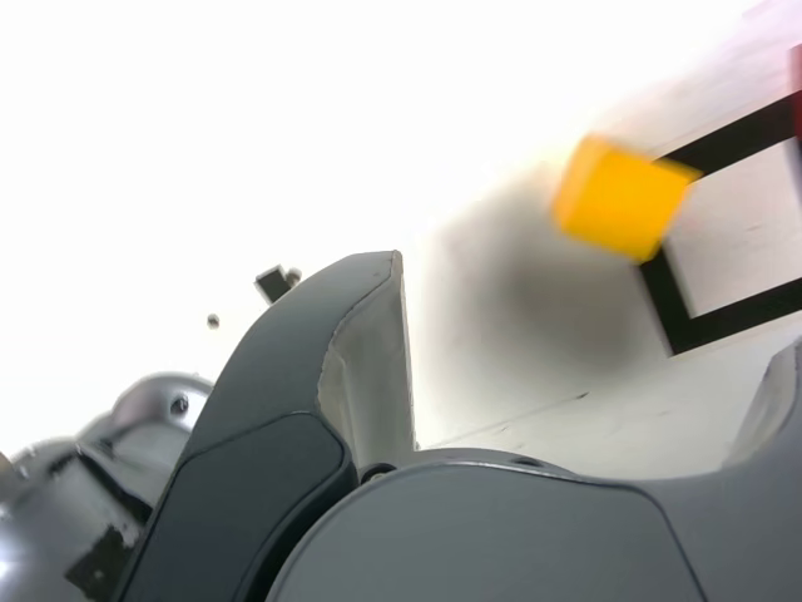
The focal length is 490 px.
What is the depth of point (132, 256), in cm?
29.0
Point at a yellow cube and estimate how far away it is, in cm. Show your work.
Pixel: (617, 201)
Edge pixels: (605, 246), (639, 156)
Span in the image = √((639 − 605)² + (246 − 156)²) = 96 px
True span ≈ 3.7 cm
Depth = focal length × true span ÷ span in the image = 490 × 3.7 ÷ 96 = 18.9 cm
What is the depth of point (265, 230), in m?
0.27
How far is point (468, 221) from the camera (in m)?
0.25
